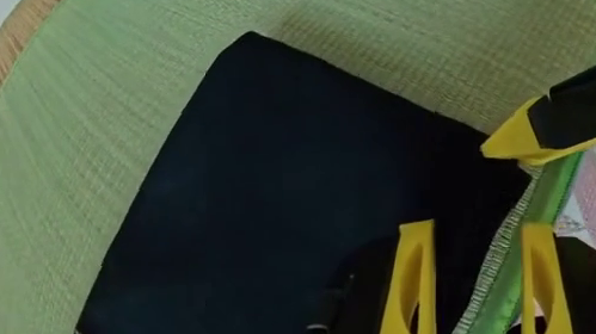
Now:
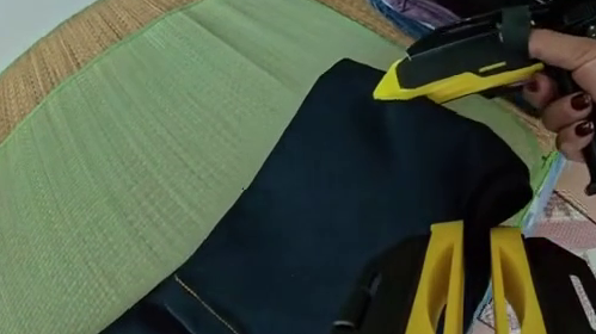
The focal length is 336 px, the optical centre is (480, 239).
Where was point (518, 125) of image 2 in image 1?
out of view
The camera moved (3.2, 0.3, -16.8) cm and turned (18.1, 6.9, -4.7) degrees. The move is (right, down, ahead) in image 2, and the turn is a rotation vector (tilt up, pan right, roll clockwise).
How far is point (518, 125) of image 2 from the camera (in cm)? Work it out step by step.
Match in image 1: out of view, so can't triangulate
Depth ≈ 68.3 cm
